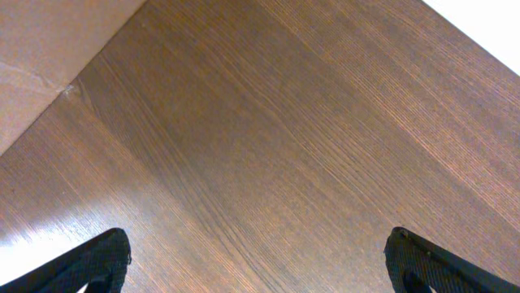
- Compute the left/right, up/down and forward/back components of the move to the cardboard sheet located at [41, 57], in the hand frame. Use cm.
- About 28.5 cm to the left, 2.8 cm up and 28.2 cm forward.
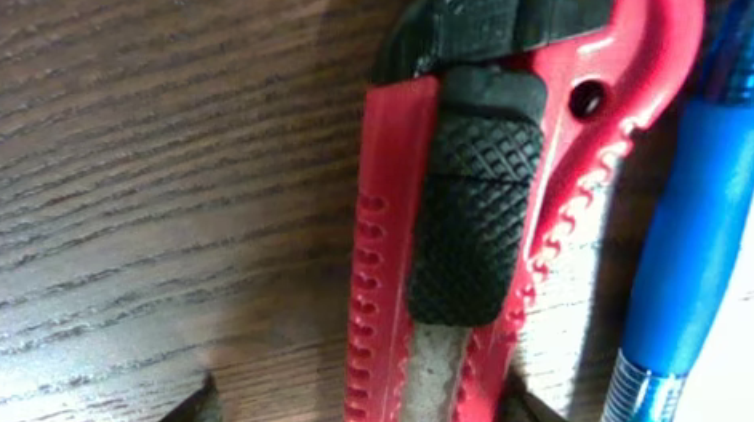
- Compute the left/right, up/down and forward/back components of the move to the red utility knife, in the hand frame. Use cm.
- About 1.0 cm to the right, 4.9 cm up and 1.1 cm back.
